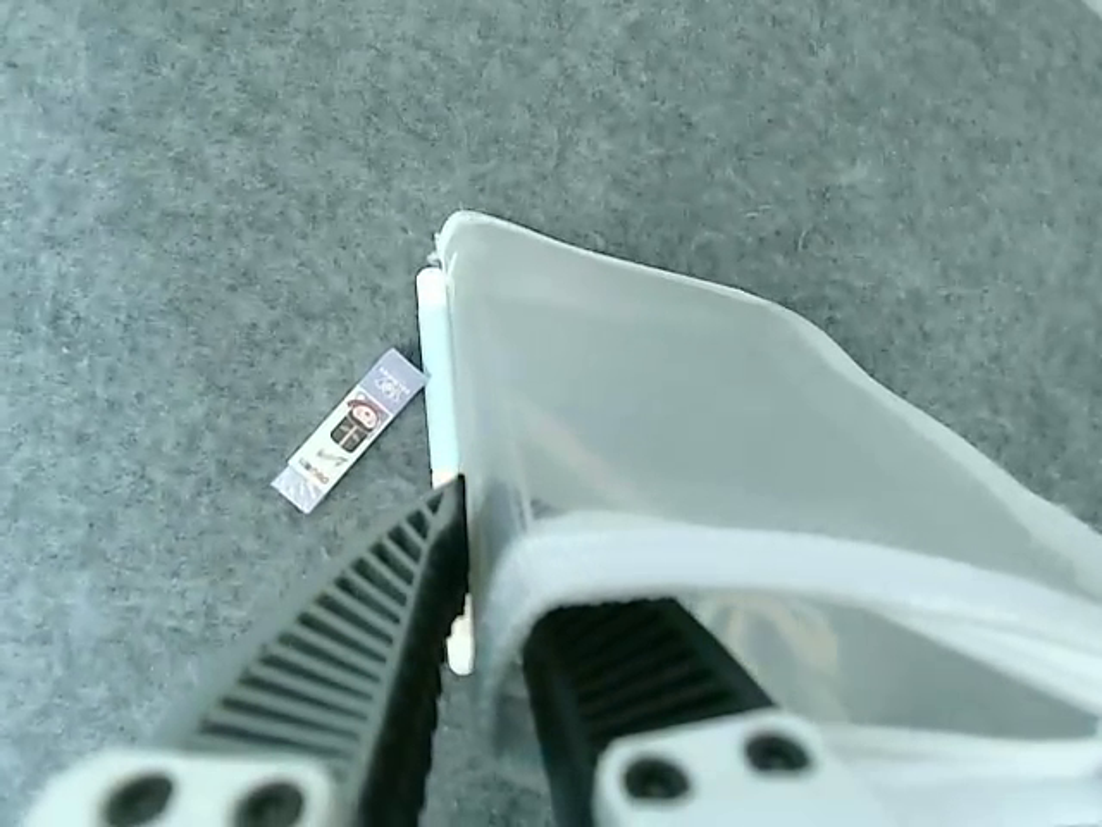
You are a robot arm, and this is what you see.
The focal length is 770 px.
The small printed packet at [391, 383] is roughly 0.016 metres across.
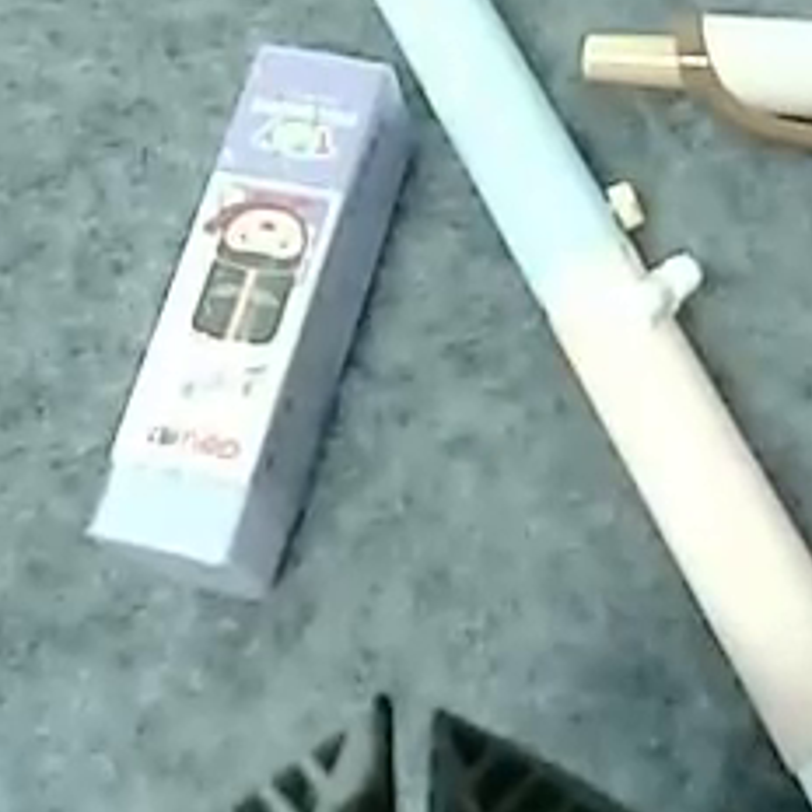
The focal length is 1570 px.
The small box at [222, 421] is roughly 0.019 metres across.
